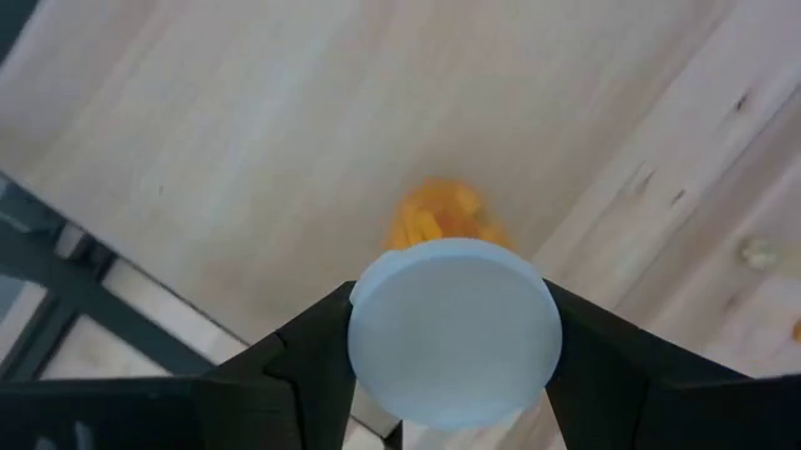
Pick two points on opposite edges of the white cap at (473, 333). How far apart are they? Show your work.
Physical size ≈ 4.4 cm
Endpoints: (349, 333), (561, 333)
Size in the image = 561 - 349 = 212 px
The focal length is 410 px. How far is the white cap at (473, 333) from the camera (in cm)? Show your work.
Depth = focal length * physical size / size in the image = 410 * 4.4 / 212 = 8.5 cm
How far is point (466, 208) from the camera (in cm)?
14.1
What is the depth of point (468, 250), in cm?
7.8
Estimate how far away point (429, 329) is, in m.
0.081
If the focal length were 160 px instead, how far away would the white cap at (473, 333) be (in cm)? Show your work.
Depth = focal length * physical size / size in the image = 160 * 4.4 / 212 = 3.3 cm
